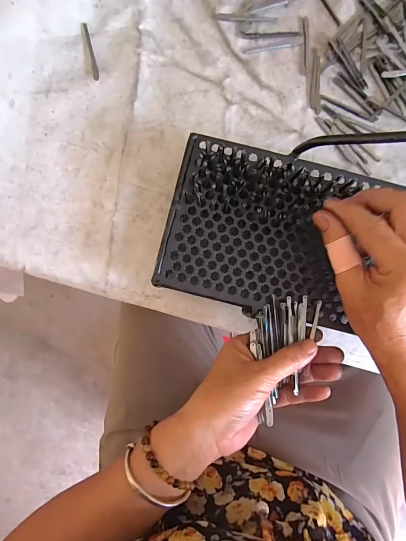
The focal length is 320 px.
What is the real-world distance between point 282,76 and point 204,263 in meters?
0.245

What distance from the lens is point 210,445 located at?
238 millimetres

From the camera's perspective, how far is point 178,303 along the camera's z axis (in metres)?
0.351

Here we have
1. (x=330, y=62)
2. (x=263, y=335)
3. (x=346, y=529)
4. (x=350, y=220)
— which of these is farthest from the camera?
(x=330, y=62)

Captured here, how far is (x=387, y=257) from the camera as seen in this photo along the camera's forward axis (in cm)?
21.8

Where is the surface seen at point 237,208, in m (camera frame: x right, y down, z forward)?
(0.032, -0.056, 0.300)

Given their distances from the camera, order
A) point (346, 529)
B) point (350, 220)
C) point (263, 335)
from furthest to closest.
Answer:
point (346, 529) > point (263, 335) > point (350, 220)

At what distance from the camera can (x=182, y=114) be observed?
1.232 feet

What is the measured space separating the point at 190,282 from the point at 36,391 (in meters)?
0.868

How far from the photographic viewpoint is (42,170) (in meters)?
0.369

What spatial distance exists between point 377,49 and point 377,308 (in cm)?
31.7

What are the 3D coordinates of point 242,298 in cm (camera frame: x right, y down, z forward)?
(3.6, 2.6, 29.1)

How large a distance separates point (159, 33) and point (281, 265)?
300 millimetres

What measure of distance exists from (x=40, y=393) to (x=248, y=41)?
3.228 ft

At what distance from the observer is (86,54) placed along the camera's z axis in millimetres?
380

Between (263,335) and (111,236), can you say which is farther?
(111,236)

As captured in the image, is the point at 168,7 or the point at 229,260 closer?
the point at 229,260

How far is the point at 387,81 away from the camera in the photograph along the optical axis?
14.62 inches

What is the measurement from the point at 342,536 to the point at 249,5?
0.576 m

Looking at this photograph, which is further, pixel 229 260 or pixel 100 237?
pixel 100 237

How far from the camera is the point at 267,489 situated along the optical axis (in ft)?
1.010

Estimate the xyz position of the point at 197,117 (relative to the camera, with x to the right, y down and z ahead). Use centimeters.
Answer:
(-0.6, -17.2, 37.6)

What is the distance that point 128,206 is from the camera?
1.183ft
